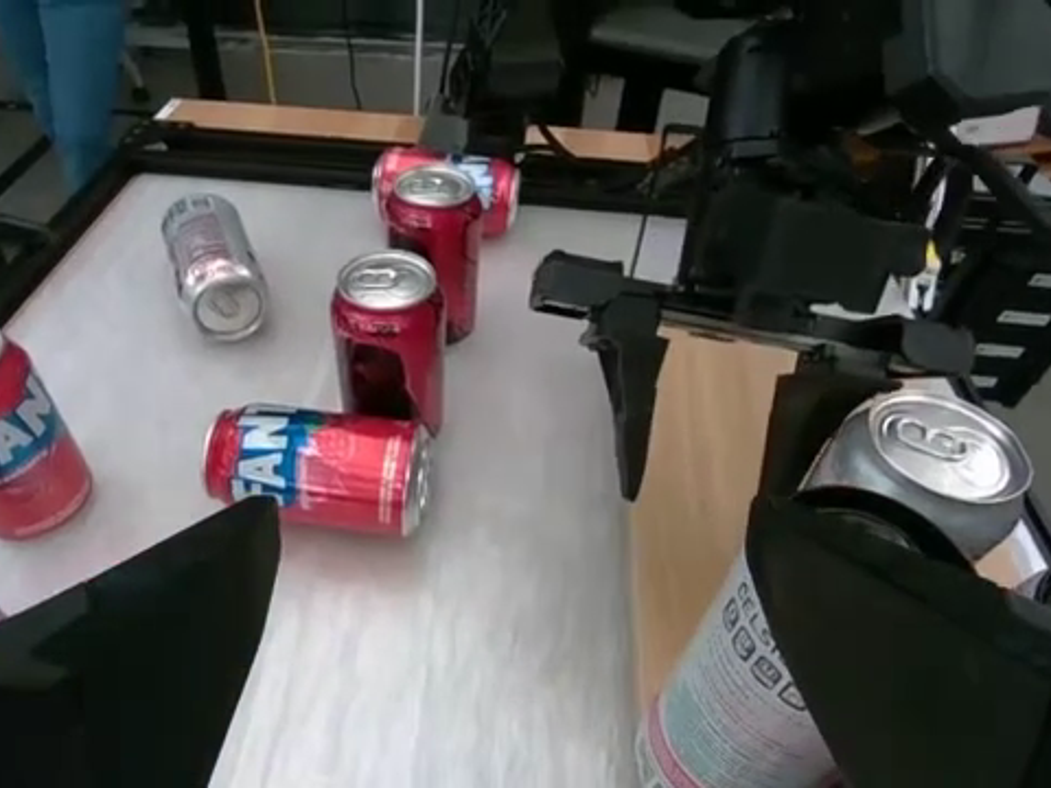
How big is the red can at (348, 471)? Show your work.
Physical size ≈ 12.4 cm
Edge pixels: (205, 454), (429, 482)
Size in the image = √((429 - 205)² + (482 - 454)²) = 226 px
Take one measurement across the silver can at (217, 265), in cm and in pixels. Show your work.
Physical size ≈ 5.9 cm
Edge pixels: (175, 282), (253, 252)
Size in the image = √((253 - 175)² + (282 - 252)²) = 84 px
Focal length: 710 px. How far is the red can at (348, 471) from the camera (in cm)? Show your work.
Depth = focal length · physical size / size in the image = 710 · 12.4 / 226 = 39.0 cm
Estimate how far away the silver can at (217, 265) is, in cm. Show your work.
Depth = focal length · physical size / size in the image = 710 · 5.9 / 84 = 49.9 cm
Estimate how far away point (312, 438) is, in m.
0.385
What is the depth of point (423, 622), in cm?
38.3
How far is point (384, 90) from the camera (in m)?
2.784
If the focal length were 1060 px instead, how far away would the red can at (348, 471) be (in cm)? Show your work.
Depth = focal length · physical size / size in the image = 1060 · 12.4 / 226 = 58.2 cm
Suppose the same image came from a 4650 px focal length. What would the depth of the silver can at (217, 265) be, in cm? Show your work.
Depth = focal length · physical size / size in the image = 4650 · 5.9 / 84 = 326.6 cm
